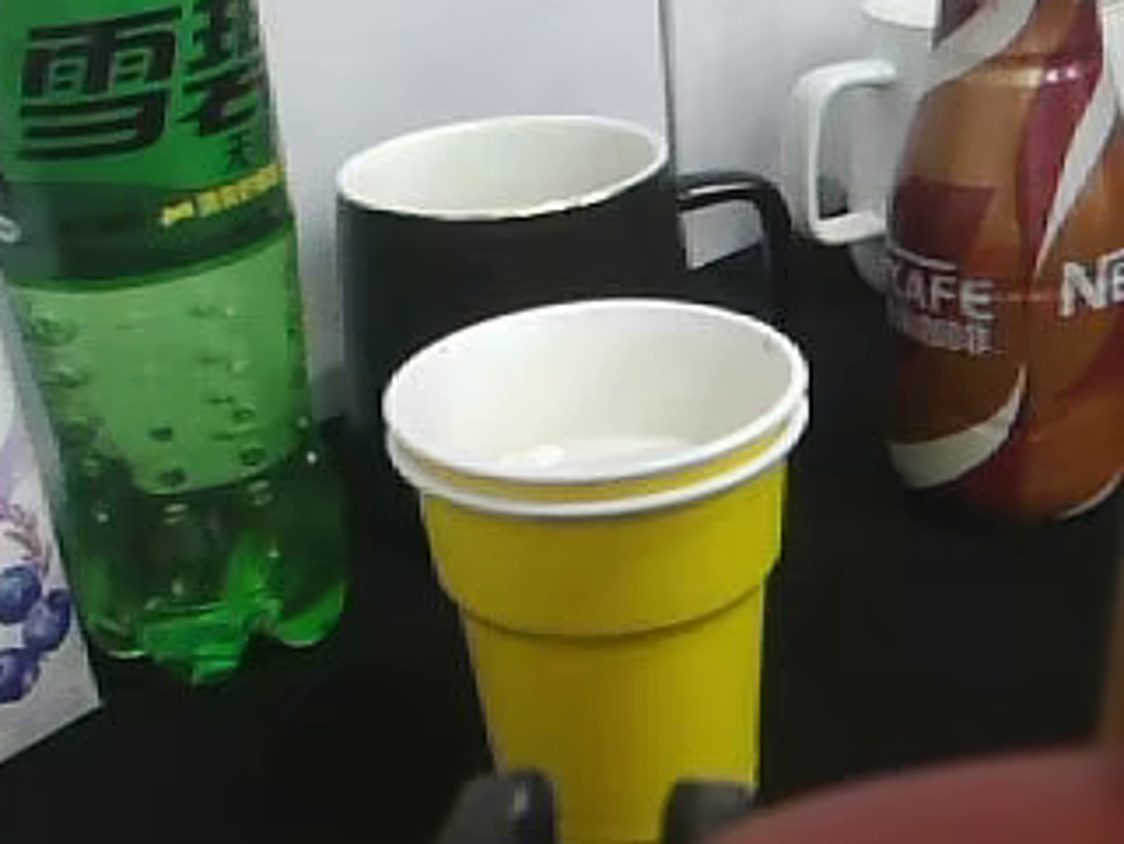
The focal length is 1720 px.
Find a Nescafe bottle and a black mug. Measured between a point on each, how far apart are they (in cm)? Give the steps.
Nescafe bottle: pixel (1020, 183), depth ≈ 36.8 cm
Black mug: pixel (488, 218), depth ≈ 36.9 cm
Gap across the image ≈ 11.4 cm
Depth gap = 36.9 − 36.8 = 0.1 cm
Straight-line distance = √(gap across the image² + depth gap²) = √(11.4² + 0.1²) = 11.4 cm
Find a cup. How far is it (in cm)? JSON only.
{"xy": [607, 597], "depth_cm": 27.4}
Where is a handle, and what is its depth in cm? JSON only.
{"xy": [817, 96], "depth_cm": 49.9}
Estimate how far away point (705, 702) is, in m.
0.293
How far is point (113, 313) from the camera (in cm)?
32.8
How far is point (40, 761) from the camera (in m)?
0.340
